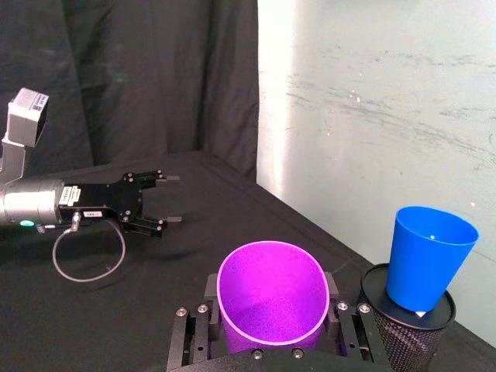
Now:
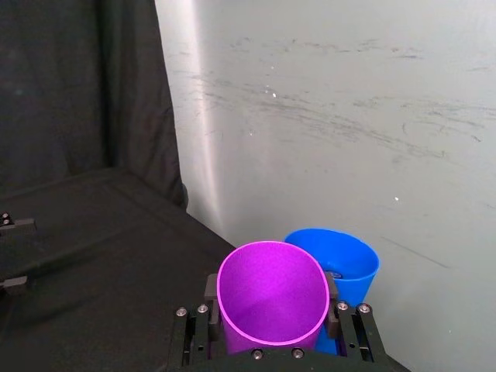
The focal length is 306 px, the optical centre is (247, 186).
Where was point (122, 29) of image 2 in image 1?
[226, 31]
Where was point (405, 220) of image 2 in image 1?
[479, 225]
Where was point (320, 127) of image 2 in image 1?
[401, 132]
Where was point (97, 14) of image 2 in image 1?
[210, 17]
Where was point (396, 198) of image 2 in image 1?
[472, 204]
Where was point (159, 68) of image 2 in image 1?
[252, 67]
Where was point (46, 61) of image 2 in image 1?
[166, 55]
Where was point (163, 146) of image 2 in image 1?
[245, 137]
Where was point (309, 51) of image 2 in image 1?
[401, 62]
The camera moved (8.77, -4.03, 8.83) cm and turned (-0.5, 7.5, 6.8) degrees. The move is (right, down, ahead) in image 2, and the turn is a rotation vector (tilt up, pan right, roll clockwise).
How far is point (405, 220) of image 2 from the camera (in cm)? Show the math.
In image 1: (479, 225)
Lens distortion: small
With the camera's turn undone = (479, 225) rotated by (0.5, -7.5, -6.8) degrees = (424, 196)
Disparity in y = 196 - 220 = -24 px
Pixels from centre = 196 - 186 = 10 px
Depth = (focal length × move down - pixels from centre × move ahead) / disparity = (306 × (-4.03) - 10 × 8.83) / (-24) = (-1233.18 - 88.3) / (-24) = -1321.48 / (-24) = 55.1 cm
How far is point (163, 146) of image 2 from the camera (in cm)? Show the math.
In image 1: (245, 137)
Lens distortion: small
With the camera's turn undone = (245, 137) rotated by (0.5, -7.5, -6.8) degrees = (199, 137)
Disparity in x = 199 - 163 = 36 px
Pixels from centre = 199 - 247 = -48 px
Depth = (focal length × move right - pixels from centre × move ahead) / disparity = (306 × 8.77 - (-48) × 8.83) / 36 = (2683.62 - (-423.84)) / 36 = 3107.46 / 36 = 86.3 cm
